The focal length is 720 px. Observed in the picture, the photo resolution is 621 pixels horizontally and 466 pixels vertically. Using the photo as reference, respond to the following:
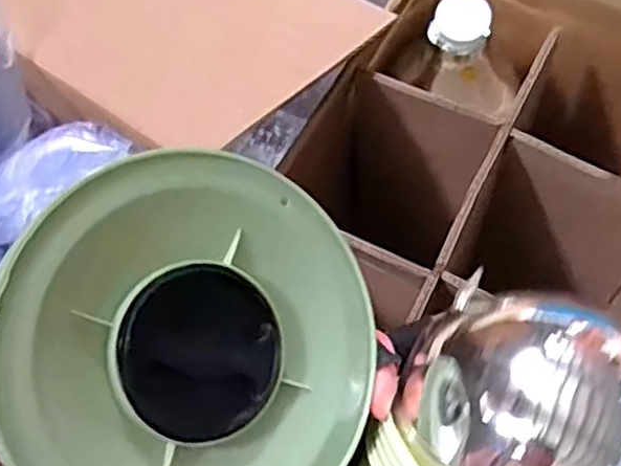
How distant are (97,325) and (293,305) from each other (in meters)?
0.082

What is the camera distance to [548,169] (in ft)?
1.891

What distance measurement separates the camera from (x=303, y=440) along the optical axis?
11.83 inches

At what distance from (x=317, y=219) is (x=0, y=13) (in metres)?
0.351

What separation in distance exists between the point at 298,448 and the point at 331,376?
0.034 m

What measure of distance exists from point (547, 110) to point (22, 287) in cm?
60.7

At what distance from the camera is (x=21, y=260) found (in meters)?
0.248

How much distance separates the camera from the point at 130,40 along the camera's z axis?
571 mm

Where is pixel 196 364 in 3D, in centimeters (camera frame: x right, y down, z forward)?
(-4.5, 5.2, 28.2)

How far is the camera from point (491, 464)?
0.299 m

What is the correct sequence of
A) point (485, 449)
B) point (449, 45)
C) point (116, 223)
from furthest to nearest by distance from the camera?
1. point (449, 45)
2. point (485, 449)
3. point (116, 223)

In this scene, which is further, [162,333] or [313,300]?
[313,300]

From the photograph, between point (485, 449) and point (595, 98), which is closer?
point (485, 449)

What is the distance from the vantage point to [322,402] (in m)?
0.307

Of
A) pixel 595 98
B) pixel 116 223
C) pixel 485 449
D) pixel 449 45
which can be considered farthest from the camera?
pixel 595 98

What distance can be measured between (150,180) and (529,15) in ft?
1.694

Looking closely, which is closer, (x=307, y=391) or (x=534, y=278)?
(x=307, y=391)

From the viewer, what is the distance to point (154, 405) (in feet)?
0.893

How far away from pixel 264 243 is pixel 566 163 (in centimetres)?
34.3

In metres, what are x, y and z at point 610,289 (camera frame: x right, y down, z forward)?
(0.279, 0.053, 0.657)

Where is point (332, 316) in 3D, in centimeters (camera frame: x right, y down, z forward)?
(1.0, 3.7, 31.6)

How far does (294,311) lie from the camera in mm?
311

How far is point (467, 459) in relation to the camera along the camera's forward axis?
30.1cm
